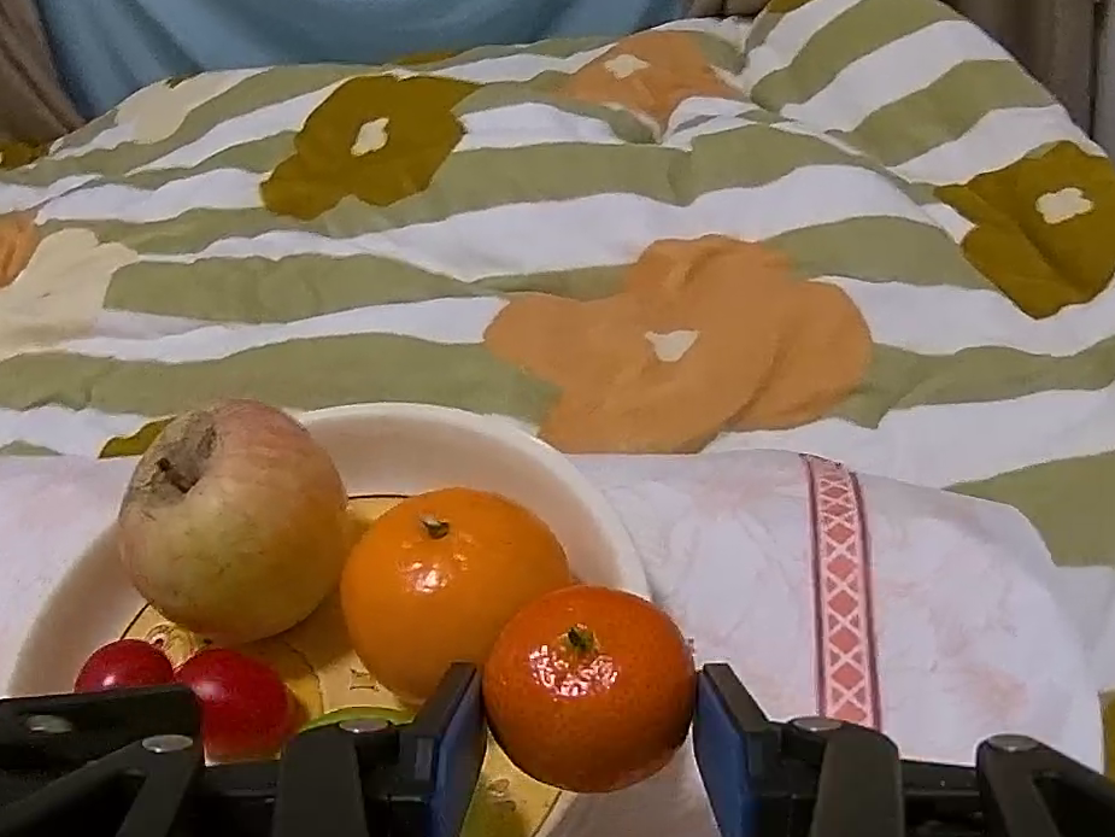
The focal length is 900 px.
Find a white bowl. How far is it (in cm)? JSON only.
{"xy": [404, 451], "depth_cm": 29.6}
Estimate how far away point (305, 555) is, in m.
0.242
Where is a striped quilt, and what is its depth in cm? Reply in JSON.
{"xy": [826, 228], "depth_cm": 67.6}
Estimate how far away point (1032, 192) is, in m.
0.699
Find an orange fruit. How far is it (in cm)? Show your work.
Location: (585, 679)
Opposite edges: (485, 689), (693, 689)
Apparent span = 693 - 485 = 208 px
Physical span ≈ 3.2 cm
Distance from the camera = focal length * physical span / apparent span = 900 * 3.2 / 208 = 13.8 cm
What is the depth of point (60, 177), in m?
1.122
